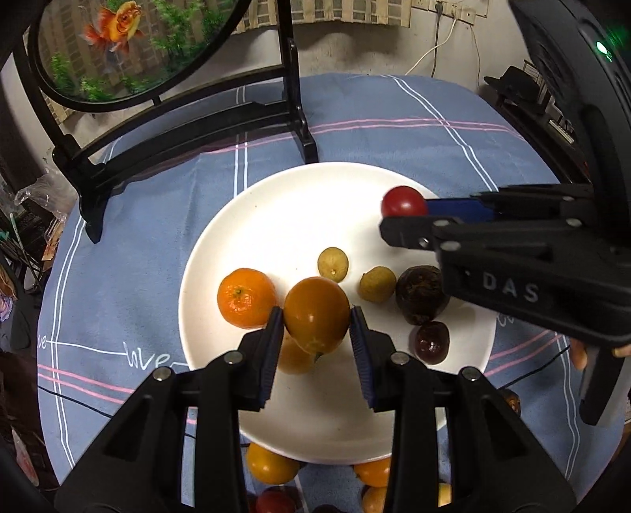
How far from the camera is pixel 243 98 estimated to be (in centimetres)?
37.5

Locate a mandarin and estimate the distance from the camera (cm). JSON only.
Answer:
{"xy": [247, 298], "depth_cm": 15.9}

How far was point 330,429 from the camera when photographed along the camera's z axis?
13.6 cm

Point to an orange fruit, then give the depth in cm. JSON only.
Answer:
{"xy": [316, 314], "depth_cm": 10.6}

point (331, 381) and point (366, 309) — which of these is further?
point (366, 309)

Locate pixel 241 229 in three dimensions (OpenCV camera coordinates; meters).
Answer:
(-0.068, -0.019, 0.215)

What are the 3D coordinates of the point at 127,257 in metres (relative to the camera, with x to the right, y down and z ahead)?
(-0.222, 0.009, 0.223)

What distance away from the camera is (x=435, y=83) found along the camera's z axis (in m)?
0.38

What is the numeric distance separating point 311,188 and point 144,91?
24.1 centimetres

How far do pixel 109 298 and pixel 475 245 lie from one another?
322 mm

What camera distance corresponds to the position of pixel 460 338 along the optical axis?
0.525ft

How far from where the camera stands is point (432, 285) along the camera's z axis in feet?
0.54

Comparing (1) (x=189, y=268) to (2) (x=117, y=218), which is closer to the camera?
(1) (x=189, y=268)

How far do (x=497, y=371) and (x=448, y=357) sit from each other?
6.4cm

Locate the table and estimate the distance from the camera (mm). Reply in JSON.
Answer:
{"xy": [394, 118], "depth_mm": 309}

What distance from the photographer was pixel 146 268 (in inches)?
8.44

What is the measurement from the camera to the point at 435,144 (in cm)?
27.9

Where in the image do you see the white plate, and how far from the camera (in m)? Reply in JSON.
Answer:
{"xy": [237, 221], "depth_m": 0.214}

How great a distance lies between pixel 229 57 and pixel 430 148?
81.3cm

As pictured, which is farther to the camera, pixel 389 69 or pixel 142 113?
pixel 389 69

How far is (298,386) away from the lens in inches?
6.25
